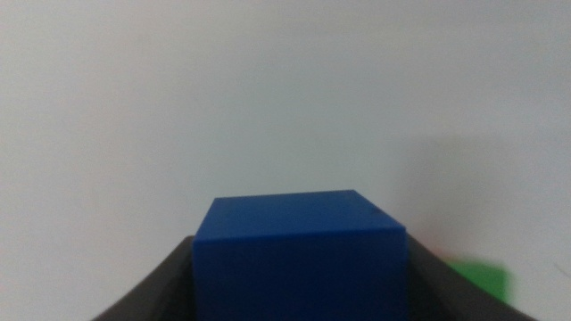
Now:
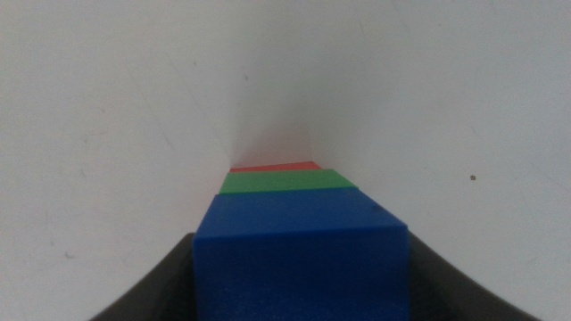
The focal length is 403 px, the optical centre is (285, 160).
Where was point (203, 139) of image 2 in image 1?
hidden
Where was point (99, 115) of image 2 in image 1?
hidden
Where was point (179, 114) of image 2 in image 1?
hidden
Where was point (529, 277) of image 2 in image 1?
out of view
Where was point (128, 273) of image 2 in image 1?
out of view
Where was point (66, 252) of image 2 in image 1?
hidden
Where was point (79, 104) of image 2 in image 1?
hidden
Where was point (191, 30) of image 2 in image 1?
[366, 161]
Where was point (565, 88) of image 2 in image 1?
out of view
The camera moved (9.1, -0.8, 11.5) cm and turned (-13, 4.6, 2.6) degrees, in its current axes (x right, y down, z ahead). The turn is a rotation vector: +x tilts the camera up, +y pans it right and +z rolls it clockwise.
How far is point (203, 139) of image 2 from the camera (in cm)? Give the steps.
Match in image 1: hidden, so can't triangulate
Depth by eye ≈ 23.1 cm
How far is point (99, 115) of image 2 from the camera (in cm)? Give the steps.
Match in image 1: hidden, so can't triangulate
Depth by eye ≈ 22.4 cm
